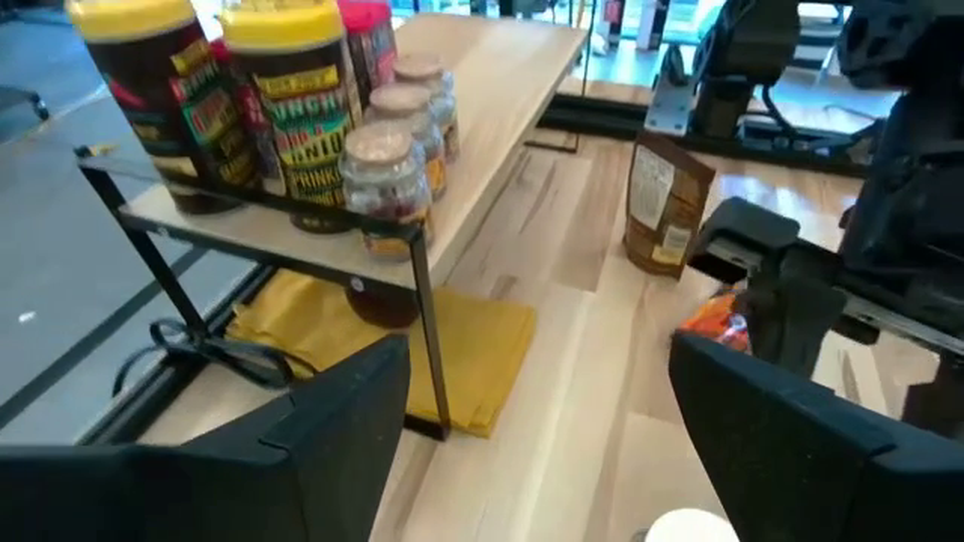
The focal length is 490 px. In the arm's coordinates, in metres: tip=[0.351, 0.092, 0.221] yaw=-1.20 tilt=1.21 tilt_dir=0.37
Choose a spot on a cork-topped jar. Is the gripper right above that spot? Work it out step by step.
Cork-topped jar: at (399, 100)
Where the gripper would land: below the image
Gap right in the image: about -0.054 m
Gap up in the image: about 0.181 m
Image right, in the arm's axes = (cos(yaw), sin(yaw)) = (cos(-1.20), sin(-1.20)) = (0.362, -0.932)
Image up, in the arm's axes = (-sin(yaw), cos(yaw)) = (0.932, 0.362)
Move = gap right * image right + gap up * image up = -0.054 * (0.362, -0.932) + 0.181 * (0.932, 0.362) = (0.149, 0.116) m
Goal = tip + move = (0.351, 0.092) + (0.149, 0.116) = (0.500, 0.208) m
Length of the move = sqrt(0.149^2 + 0.116^2) = 0.189 m
Lined up (within 0.02 m)? 0.189 >= 0.02, so no
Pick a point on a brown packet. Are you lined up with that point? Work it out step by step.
Brown packet: at (671, 179)
Where the gripper would land: below the image
Gap right in the image: about 0.134 m
Gap up in the image: about 0.270 m
Image right, in the arm's axes = (cos(yaw), sin(yaw)) = (cos(-1.20), sin(-1.20)) = (0.362, -0.932)
Image up, in the arm's axes = (-sin(yaw), cos(yaw)) = (0.932, 0.362)
Move = gap right * image right + gap up * image up = 0.134 * (0.362, -0.932) + 0.270 * (0.932, 0.362) = (0.300, -0.027) m
Goal = tip + move = (0.351, 0.092) + (0.300, -0.027) = (0.651, 0.065) m
Length of the move = sqrt(0.300^2 + (-0.027)^2) = 0.301 m
Lined up (within 0.02 m)? 0.301 >= 0.02, so no
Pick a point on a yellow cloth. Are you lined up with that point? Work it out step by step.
Yellow cloth: at (298, 318)
Where the gripper would land: below the image
Gap right in the image: about -0.166 m
Gap up in the image: about 0.210 m
Image right, in the arm's axes = (cos(yaw), sin(yaw)) = (cos(-1.20), sin(-1.20)) = (0.362, -0.932)
Image up, in the arm's axes = (-sin(yaw), cos(yaw)) = (0.932, 0.362)
Move = gap right * image right + gap up * image up = -0.166 * (0.362, -0.932) + 0.210 * (0.932, 0.362) = (0.136, 0.231) m
Goal = tip + move = (0.351, 0.092) + (0.136, 0.231) = (0.487, 0.323) m
Length of the move = sqrt(0.136^2 + 0.231^2) = 0.268 m
Lined up (within 0.02 m)? 0.268 >= 0.02, so no
